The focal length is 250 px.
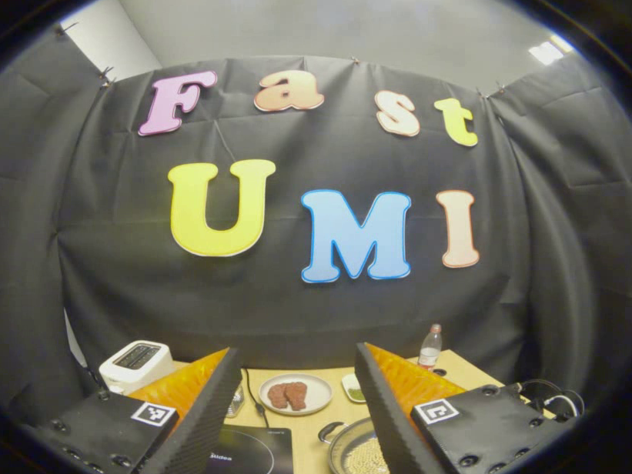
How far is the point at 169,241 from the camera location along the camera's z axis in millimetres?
670

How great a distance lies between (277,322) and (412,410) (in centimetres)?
71.3

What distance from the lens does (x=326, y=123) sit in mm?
786

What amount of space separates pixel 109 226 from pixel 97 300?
325mm

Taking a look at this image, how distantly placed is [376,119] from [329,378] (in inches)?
41.46

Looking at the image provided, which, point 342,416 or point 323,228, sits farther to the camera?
point 323,228

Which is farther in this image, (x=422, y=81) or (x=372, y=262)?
(x=422, y=81)

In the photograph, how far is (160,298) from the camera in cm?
65.8

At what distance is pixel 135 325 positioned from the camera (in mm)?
636

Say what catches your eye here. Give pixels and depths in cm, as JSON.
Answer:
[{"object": "toaster", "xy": [135, 362], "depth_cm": 41.7}]

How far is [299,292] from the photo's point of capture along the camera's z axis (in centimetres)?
73.4

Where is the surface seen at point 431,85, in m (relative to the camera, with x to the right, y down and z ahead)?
(0.607, -0.865, 0.894)

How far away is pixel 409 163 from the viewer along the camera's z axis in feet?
2.660

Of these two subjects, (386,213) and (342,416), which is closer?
(342,416)

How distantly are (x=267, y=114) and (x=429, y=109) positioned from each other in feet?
2.304

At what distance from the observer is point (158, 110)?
688mm

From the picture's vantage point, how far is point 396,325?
0.762 m

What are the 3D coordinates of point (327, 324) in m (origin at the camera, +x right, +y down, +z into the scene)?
(0.042, 0.318, 0.739)
